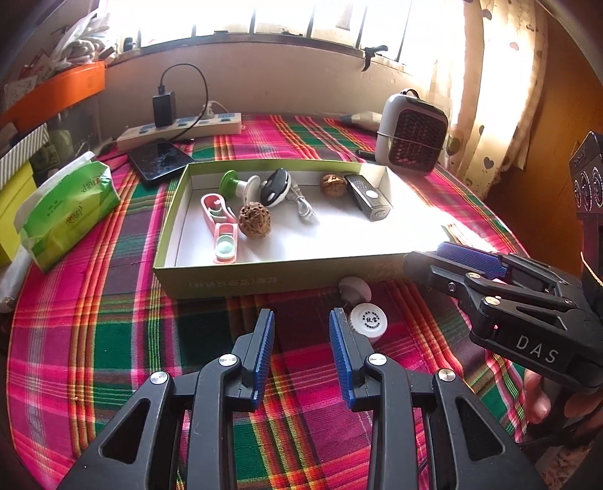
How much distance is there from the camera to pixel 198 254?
0.179 m

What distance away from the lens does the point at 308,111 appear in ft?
1.748

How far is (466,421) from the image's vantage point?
4.4 cm

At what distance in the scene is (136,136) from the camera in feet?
1.011

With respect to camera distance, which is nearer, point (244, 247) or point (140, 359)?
point (140, 359)

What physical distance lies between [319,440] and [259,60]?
0.651 m

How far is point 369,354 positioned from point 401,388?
21 millimetres

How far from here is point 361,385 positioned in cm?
7.0

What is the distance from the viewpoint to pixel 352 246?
0.212 metres

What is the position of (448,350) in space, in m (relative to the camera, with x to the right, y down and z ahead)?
(0.121, 0.077, 0.152)

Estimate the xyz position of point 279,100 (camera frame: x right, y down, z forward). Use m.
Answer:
(-0.056, -0.396, 0.490)

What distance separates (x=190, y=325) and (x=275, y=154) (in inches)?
10.76

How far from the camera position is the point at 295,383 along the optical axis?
0.128m

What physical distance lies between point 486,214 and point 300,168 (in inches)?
14.26

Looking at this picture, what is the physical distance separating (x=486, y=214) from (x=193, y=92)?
68.4cm

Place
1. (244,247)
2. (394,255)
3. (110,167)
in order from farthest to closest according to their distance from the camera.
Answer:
(110,167) > (244,247) > (394,255)

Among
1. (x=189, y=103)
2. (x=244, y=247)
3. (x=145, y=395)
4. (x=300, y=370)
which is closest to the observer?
(x=145, y=395)

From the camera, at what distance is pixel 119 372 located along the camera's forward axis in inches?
4.18

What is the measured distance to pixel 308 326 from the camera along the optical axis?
0.510ft

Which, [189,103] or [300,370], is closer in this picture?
[300,370]

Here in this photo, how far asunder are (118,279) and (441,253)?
26.4cm

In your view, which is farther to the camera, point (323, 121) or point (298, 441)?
point (323, 121)

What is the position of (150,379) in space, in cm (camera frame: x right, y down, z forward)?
(-5.3, 4.3, 6.0)
